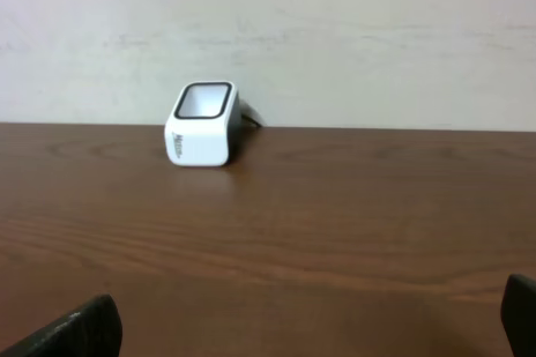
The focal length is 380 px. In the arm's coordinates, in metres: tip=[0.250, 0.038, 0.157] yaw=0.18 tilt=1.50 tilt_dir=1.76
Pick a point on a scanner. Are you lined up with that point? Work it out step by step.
Scanner: at (203, 123)
Spot straight below the gripper: below the image
Gap right in the image ≈ -0.133 m
Gap up in the image ≈ 0.397 m
Image right, in the arm's axes = (cos(yaw), sin(yaw)) = (cos(0.18), sin(0.18)) = (0.984, 0.179)
Image up, in the arm's axes = (-sin(yaw), cos(yaw)) = (-0.179, 0.984)
Move = gap right * image right + gap up * image up = -0.133 * (0.984, 0.179) + 0.397 * (-0.179, 0.984) = (-0.202, 0.367) m
Target = tip + move = (0.250, 0.038) + (-0.202, 0.367) = (0.048, 0.405) m
Distance to move = sqrt((-0.202)^2 + 0.367^2) = 0.419 m
Lined up (within 0.02 m)? 0.419 >= 0.02, so no
